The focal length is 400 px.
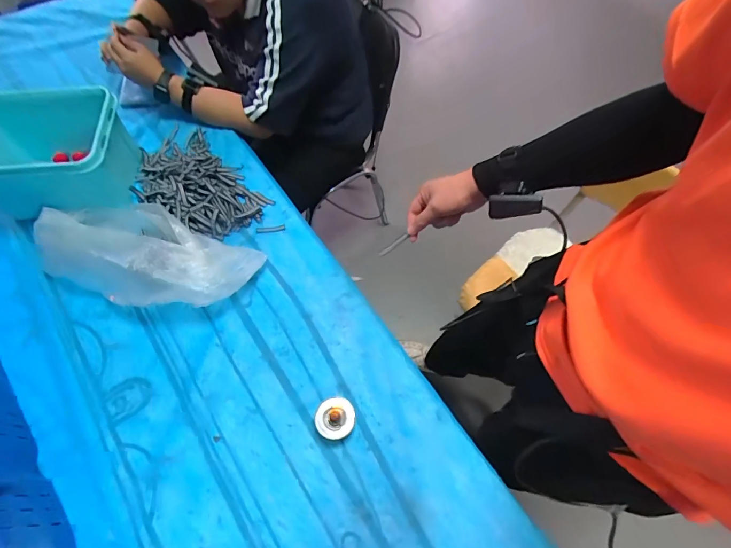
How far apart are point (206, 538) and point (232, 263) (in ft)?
1.331

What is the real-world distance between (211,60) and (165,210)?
533 mm

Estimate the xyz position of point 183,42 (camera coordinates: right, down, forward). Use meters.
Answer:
(-0.467, -0.593, 1.037)

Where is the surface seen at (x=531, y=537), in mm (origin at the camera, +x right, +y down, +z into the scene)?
(230, 366, 562)

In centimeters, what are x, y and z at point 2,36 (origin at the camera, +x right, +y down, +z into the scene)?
(-91.1, -59.8, 101.6)

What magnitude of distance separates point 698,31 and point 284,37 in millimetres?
661

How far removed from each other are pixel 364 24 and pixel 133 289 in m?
0.706

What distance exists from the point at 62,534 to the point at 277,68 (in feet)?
2.723

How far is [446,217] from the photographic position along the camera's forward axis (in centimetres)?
62.7

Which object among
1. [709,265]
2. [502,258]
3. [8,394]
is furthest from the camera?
[502,258]

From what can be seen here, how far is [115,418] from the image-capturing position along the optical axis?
63.9cm

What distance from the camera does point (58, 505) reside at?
1.886 feet

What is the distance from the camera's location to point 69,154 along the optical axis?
2.797 ft

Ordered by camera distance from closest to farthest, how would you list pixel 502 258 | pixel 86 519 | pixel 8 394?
pixel 86 519 < pixel 8 394 < pixel 502 258

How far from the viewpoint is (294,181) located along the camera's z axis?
108.2 centimetres

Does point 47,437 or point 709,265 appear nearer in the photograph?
point 709,265

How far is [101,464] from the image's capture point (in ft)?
2.000

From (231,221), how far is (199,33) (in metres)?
0.561

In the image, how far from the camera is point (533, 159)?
1.776 feet

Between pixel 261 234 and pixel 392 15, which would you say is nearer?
pixel 261 234

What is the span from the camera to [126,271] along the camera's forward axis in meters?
0.645

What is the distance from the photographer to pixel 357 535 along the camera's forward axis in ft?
1.855

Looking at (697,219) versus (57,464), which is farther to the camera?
(57,464)
